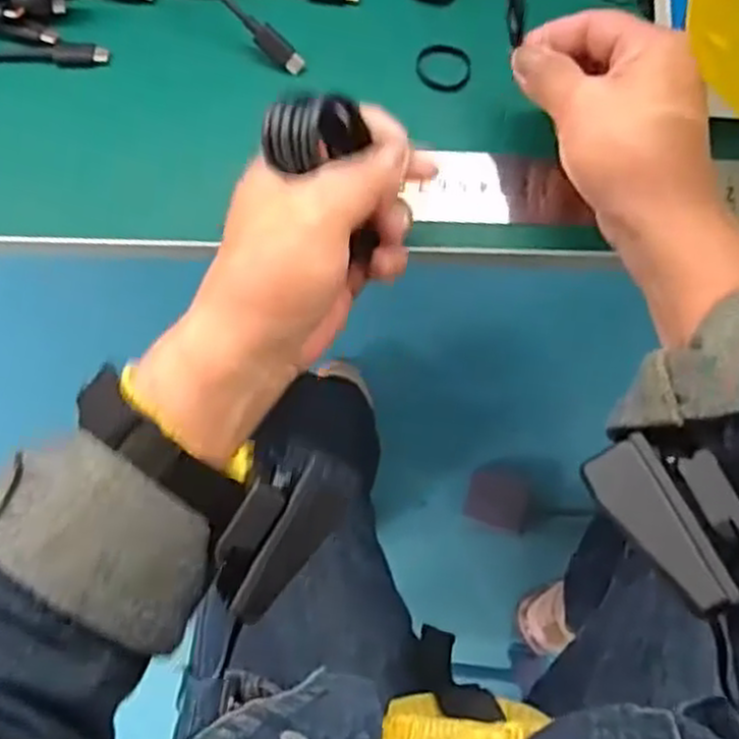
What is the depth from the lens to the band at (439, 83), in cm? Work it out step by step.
Edges: (415, 68), (471, 68)
Actual size parallel to the image plane: about 2.9 cm
Size in pixels = 471 - 415 = 56 px
Focal length: about 780 px
Distance = focal length * actual size / size in pixels = 780 * 2.9 / 56 = 40.4 cm
